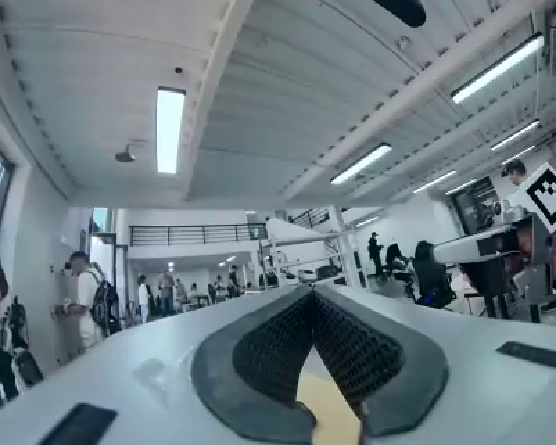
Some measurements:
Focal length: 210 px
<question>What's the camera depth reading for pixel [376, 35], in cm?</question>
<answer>From the lens, pixel [376, 35] is about 116 cm away.</answer>
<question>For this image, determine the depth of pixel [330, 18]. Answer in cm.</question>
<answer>The distance from the camera to pixel [330, 18] comes out to 105 cm.</answer>
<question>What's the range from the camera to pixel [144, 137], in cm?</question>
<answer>Relative to the camera, pixel [144, 137] sits at a depth of 203 cm.</answer>
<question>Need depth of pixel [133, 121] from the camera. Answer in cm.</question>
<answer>The z-distance from the camera to pixel [133, 121] is 177 cm.</answer>
